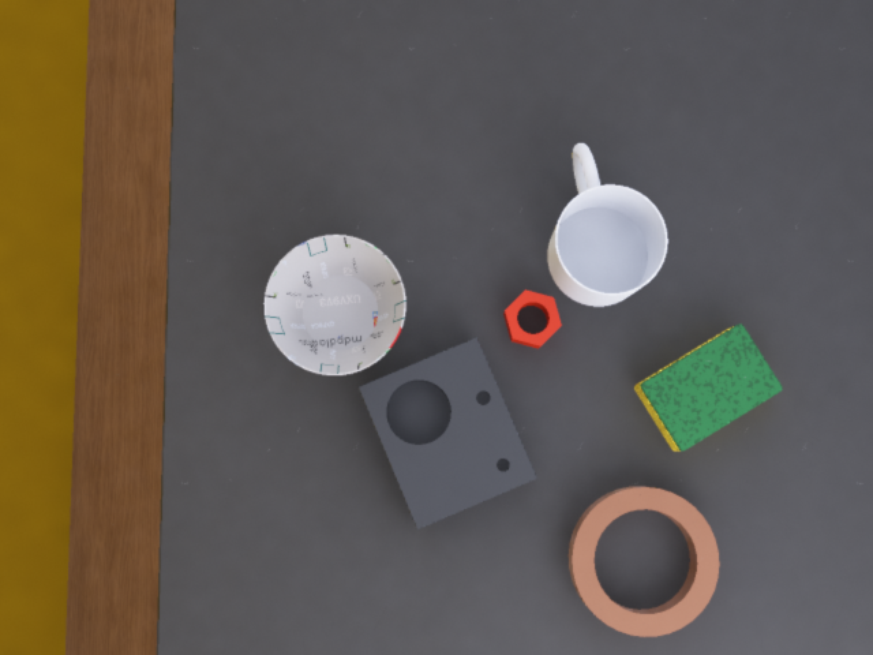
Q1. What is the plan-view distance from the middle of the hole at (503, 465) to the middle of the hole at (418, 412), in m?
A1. Approx. 0.073 metres.

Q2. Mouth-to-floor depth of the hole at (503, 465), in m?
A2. Approx. 0.007 metres.

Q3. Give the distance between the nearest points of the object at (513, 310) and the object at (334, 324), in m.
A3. Approx. 0.080 metres.

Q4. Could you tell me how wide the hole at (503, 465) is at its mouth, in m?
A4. Approx. 0.010 metres.

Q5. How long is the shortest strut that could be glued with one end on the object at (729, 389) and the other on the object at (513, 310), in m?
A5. Approx. 0.073 metres.

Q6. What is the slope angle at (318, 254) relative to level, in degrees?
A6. Approx. 64 deg.

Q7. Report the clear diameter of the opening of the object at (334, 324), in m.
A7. Approx. 0.101 metres.

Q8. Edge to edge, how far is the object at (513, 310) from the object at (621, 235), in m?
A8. Approx. 0.011 metres.

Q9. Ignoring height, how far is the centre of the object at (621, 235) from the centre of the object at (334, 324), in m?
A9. Approx. 0.205 metres.

